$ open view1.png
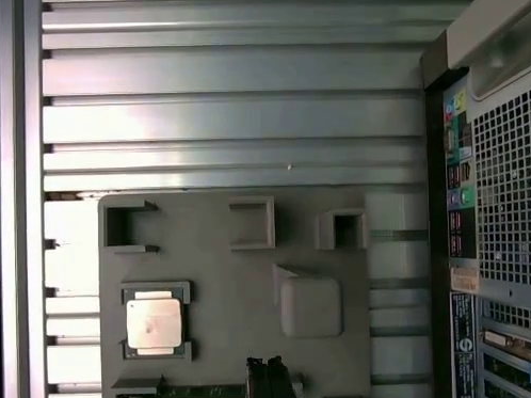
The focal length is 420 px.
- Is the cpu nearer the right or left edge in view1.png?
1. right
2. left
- 2. left
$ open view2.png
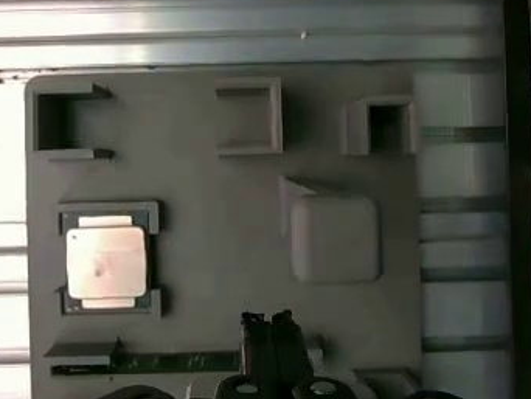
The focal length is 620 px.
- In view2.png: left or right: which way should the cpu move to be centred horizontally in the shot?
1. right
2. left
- 1. right
